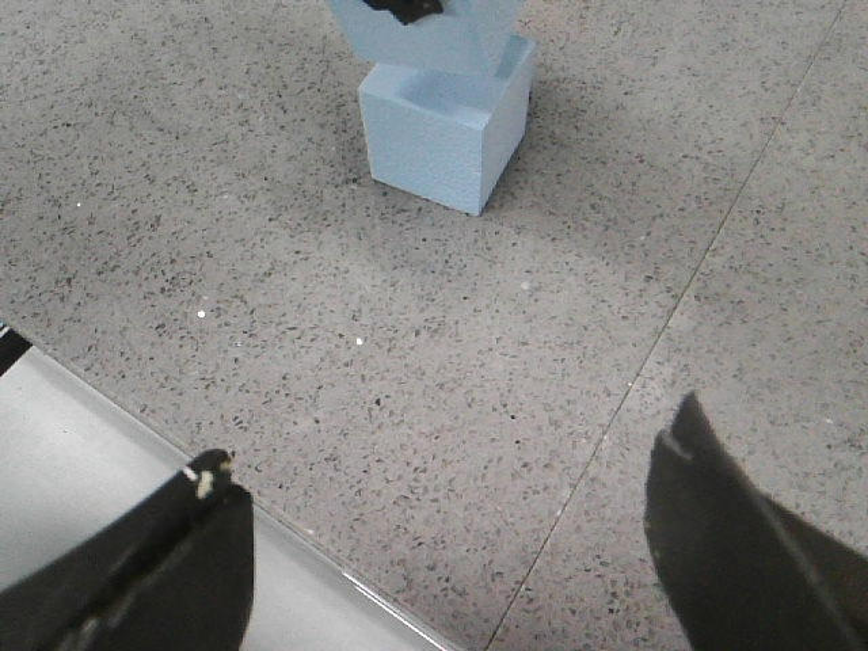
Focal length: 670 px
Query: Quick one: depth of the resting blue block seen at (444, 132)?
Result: 28.6 cm.
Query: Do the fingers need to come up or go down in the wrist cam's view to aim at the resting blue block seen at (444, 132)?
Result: Up.
